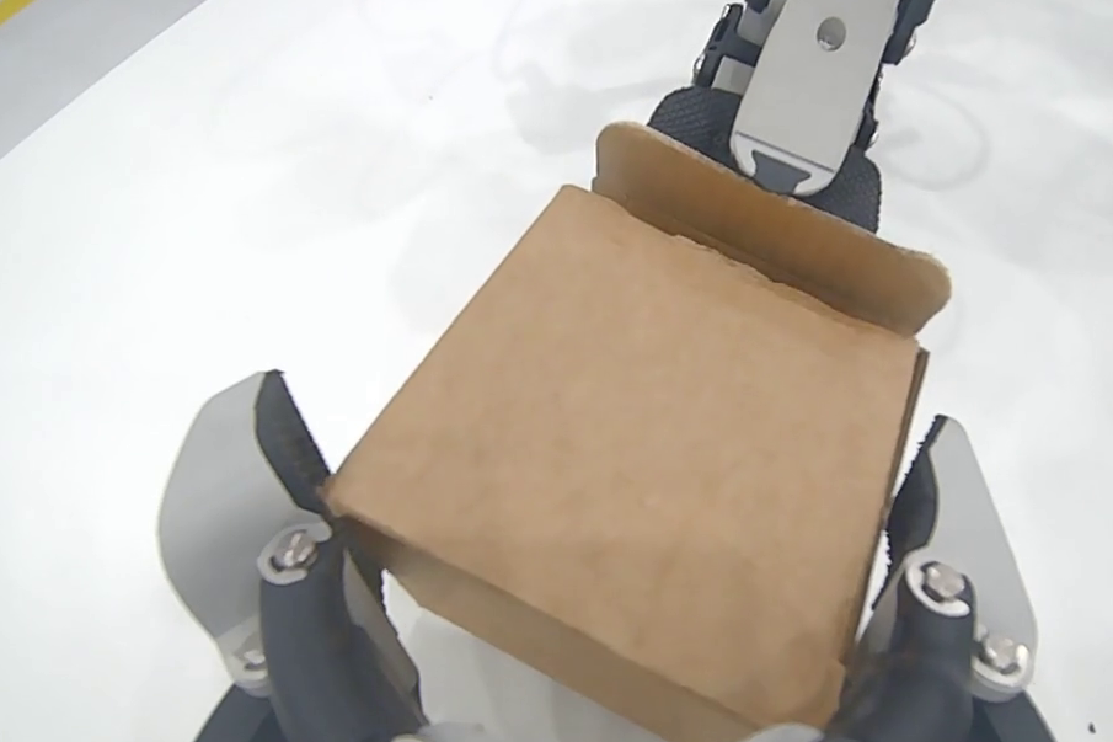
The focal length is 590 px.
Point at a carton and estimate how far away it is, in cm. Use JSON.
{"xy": [637, 474], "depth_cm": 9.7}
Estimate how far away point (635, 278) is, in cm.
11.7
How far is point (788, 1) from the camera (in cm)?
10.3
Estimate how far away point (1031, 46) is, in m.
0.32
